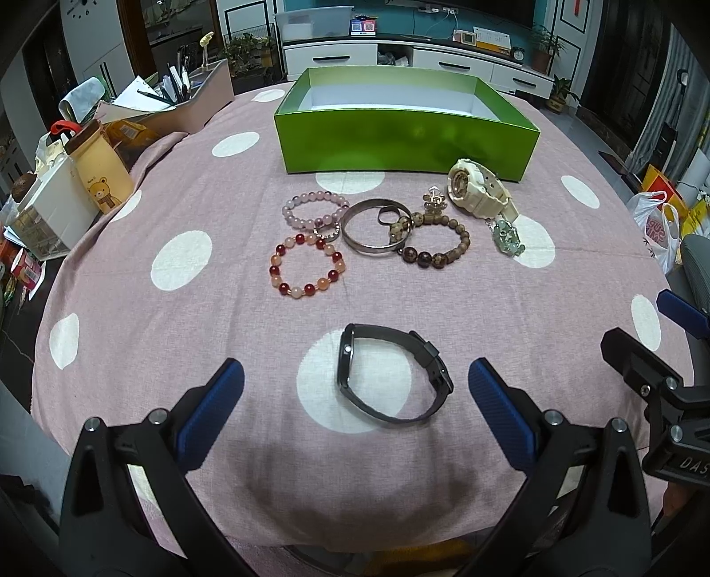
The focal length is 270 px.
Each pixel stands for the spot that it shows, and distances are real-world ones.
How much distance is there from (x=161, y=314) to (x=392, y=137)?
0.266 meters

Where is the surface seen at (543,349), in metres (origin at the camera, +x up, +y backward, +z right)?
(-0.051, -0.166, 0.144)

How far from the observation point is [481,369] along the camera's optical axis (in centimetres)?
9.7

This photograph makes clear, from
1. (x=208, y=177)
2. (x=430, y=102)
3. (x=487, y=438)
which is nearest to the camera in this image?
(x=487, y=438)

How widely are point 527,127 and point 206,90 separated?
0.516 m

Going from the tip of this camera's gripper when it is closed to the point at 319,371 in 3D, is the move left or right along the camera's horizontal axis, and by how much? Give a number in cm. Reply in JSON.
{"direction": "left", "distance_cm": 2.2}

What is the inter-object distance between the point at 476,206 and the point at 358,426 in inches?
8.13

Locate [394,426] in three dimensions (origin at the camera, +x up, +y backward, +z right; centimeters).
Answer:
(-8.7, -14.7, 2.4)

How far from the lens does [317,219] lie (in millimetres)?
221

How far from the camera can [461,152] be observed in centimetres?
24.6

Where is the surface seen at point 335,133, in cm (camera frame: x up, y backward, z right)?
(14.2, -23.4, -1.9)

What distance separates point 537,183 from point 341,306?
0.291 m

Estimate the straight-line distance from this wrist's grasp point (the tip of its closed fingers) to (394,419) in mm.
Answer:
51

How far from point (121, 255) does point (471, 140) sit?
0.402 meters

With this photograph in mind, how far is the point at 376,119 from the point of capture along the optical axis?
0.221m

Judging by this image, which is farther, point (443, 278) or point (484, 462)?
point (443, 278)

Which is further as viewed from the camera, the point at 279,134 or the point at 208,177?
the point at 208,177

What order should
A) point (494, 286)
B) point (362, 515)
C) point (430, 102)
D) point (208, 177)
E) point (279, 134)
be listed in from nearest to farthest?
point (362, 515)
point (494, 286)
point (279, 134)
point (208, 177)
point (430, 102)

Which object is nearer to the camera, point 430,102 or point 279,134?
point 279,134

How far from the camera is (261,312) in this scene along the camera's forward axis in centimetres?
19.0

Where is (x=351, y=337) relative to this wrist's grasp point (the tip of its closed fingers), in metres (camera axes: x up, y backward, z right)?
(0.003, -0.019, -0.002)

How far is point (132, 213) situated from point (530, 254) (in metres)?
0.465

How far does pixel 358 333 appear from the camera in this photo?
167 millimetres

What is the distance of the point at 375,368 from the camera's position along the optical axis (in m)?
0.167

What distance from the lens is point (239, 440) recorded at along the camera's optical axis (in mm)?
140

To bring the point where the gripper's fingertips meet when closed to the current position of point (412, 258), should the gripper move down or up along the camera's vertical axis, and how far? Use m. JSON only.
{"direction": "up", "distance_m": 0.052}

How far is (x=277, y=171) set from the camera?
28.2 centimetres
